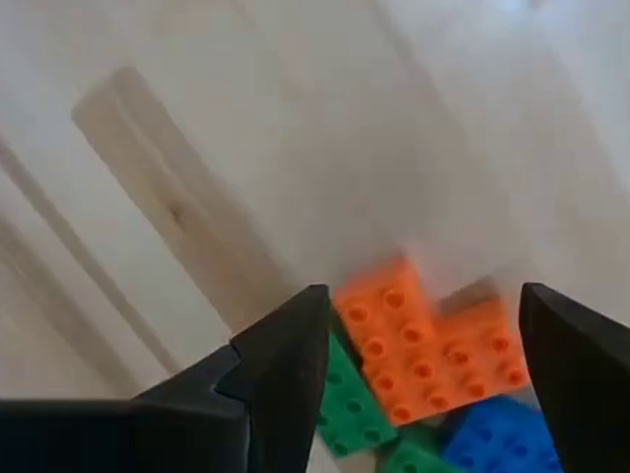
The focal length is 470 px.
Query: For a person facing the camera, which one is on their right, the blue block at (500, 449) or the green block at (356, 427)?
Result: the green block
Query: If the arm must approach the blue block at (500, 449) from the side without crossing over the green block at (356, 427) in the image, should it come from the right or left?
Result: right
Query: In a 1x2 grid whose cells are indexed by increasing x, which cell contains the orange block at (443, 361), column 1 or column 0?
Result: column 1
